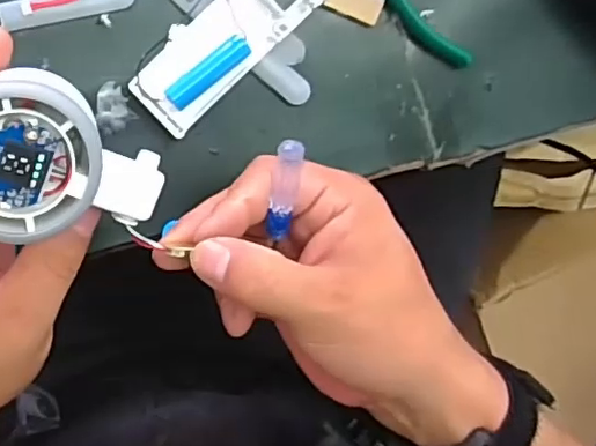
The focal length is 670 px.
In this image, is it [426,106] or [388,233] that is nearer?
[388,233]

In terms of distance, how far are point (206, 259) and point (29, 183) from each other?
8.2 cm

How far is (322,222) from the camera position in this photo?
0.295 m

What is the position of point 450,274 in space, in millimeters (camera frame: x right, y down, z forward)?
(120, 40, 593)

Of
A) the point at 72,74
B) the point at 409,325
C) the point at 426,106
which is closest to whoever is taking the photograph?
the point at 409,325

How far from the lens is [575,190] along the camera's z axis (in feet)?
2.621

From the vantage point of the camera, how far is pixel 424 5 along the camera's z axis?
386mm

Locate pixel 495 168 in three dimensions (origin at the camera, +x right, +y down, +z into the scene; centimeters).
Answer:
(15.4, -4.7, 57.7)

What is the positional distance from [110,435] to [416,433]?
0.545 ft

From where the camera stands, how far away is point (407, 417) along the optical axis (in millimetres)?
320

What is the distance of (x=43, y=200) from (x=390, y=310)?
0.144 meters

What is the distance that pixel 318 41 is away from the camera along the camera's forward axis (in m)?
0.363

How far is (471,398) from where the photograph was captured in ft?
1.015

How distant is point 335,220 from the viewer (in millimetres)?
294

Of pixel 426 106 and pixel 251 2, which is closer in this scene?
pixel 251 2

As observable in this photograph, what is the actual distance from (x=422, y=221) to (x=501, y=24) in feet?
0.662

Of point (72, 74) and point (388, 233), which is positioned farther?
point (72, 74)

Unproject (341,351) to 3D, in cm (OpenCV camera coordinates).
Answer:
(1.5, 5.0, 27.9)

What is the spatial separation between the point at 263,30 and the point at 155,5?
0.059m

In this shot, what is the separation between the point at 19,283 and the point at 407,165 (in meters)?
0.228

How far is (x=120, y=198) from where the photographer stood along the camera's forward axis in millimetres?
259

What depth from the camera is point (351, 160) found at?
379mm

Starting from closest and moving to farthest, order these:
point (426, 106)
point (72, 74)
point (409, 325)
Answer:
point (409, 325)
point (72, 74)
point (426, 106)
